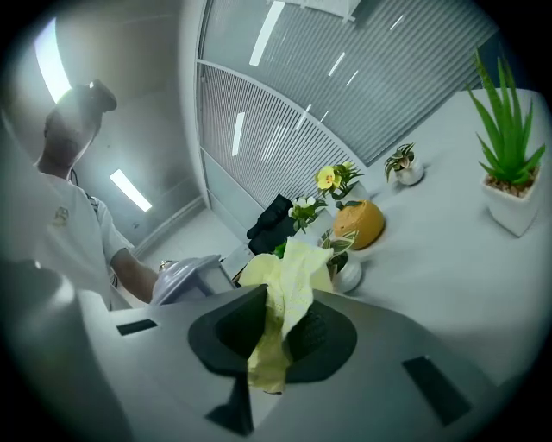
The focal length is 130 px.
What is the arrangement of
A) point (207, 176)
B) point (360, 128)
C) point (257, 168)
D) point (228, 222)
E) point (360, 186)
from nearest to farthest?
point (360, 186)
point (360, 128)
point (257, 168)
point (207, 176)
point (228, 222)

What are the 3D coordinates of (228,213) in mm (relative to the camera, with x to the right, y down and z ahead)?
(-930, -115, 2587)

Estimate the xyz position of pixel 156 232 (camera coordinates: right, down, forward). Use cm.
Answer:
(-307.3, 35.0, 270.3)

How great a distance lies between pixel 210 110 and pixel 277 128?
883mm

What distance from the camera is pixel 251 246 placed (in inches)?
68.27

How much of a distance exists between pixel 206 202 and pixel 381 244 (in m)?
3.590

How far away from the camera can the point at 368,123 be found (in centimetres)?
45.1

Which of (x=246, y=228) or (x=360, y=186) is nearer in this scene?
(x=360, y=186)

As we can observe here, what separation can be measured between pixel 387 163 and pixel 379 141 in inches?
17.82

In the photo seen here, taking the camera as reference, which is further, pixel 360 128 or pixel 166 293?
pixel 360 128

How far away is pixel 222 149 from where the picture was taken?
133.3 centimetres

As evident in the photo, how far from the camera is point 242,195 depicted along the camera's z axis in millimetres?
1718

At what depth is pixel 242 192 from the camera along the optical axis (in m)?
1.652

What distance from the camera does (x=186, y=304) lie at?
6.1 centimetres

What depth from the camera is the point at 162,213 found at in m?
2.657

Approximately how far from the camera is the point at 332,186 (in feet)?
0.971

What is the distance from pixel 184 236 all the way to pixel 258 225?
8.435 feet

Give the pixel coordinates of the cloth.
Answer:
(289, 284)
